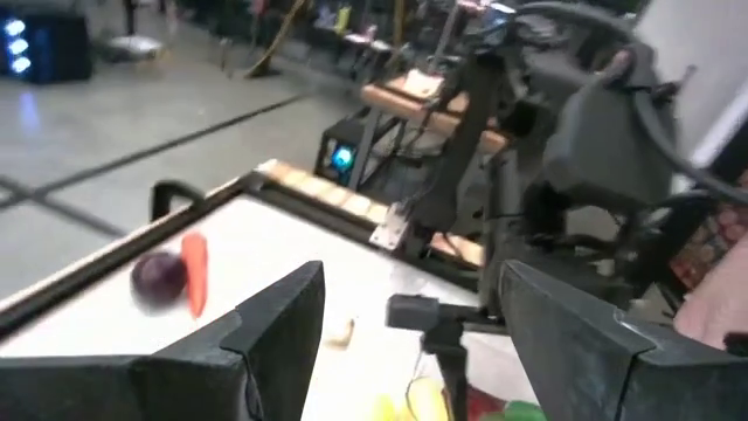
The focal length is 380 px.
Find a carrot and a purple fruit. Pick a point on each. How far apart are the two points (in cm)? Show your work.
Carrot: pixel (193, 240), depth ≈ 56.1 cm
Purple fruit: pixel (159, 270), depth ≈ 47.0 cm
Gap in the image plane ≈ 3.2 cm
Depth gap = 56.1 - 47.0 = 9.1 cm
Total distance = sqrt(gap in the image plane^2 + depth gap^2) = sqrt(3.2^2 + 9.1^2) = 9.6 cm
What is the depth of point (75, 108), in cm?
266.7
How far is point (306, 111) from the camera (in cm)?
407.9
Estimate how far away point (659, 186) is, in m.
0.192
